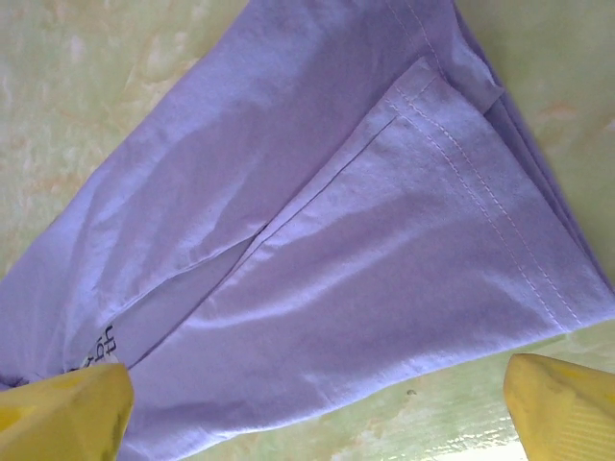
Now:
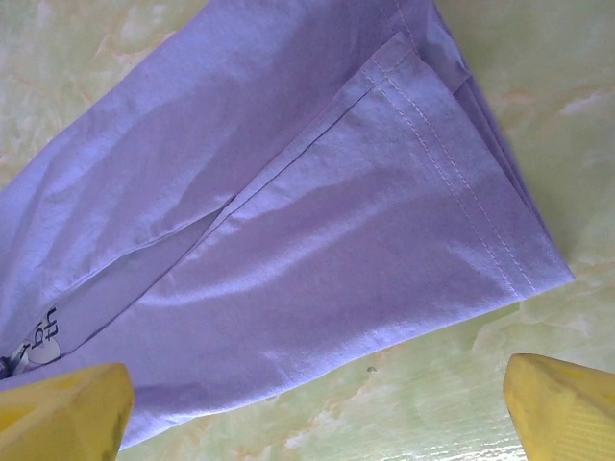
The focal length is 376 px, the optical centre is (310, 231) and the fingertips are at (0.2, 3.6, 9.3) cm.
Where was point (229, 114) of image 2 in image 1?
[256, 141]
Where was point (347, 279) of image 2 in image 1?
[382, 306]
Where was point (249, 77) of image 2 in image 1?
[272, 102]
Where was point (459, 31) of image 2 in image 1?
[491, 43]
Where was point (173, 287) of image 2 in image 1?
[215, 311]
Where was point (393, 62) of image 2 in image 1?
[417, 90]
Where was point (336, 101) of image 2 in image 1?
[361, 130]
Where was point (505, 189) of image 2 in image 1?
[546, 216]
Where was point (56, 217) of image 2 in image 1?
[104, 244]
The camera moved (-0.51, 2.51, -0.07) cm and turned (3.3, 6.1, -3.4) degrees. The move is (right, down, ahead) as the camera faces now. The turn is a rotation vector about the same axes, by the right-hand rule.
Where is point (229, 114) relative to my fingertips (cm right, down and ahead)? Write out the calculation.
In image 1: (256, 141)
Lens distortion: small
Without the rotation = (256, 141) rotated by (-3.3, -6.1, 3.4) degrees = (220, 158)
Shift in y = 158 - 114 = 44 px
Pixels from centre = 158 - 231 = -73 px
Depth = (focal length × move down - pixels from centre × move ahead) / shift = (376 × 2.51 - (-73) × (-0.07)) / 44 = (943.76 - 5.11) / 44 = 938.65 / 44 = 21.3 cm
Right of the camera = (x - centre x) × depth / focal length = (229 - 310) × 21.3 / 376 = -4.6 cm
Down from the camera = (y - centre y) × depth / focal length = (114 - 231) × 21.3 / 376 = -6.6 cm
Offset = (right, down, depth) - fingertips = (-4.6, -6.6, 21.3) - (0.2, 3.6, 9.3) = (-4.8, -10.2, 12.0) cm
Between the fingers? no
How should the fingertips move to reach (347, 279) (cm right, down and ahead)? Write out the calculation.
In image 1: (382, 306)
Lens distortion: small
Without the rotation = (382, 306) rotated by (-3.3, -6.1, 3.4) degrees = (337, 331)
Shift in y = 331 - 279 = 52 px
Pixels from centre = 331 - 231 = 100 px
Depth = (focal length × move down - pixels from centre × move ahead) / shift = (376 × 2.51 - 100 × (-0.07)) / 52 = (943.76 - (-7)) / 52 = 950.76 / 52 = 18.3 cm
Right of the camera = (x - centre x) × depth / focal length = (347 - 310) × 18.3 / 376 = 1.8 cm
Down from the camera = (y - centre y) × depth / focal length = (279 - 231) × 18.3 / 376 = 2.3 cm
Offset = (right, down, depth) - fingertips = (1.8, 2.3, 18.3) - (0.2, 3.6, 9.3) = (1.6, -1.3, 9.0) cm
Between the fingers? no
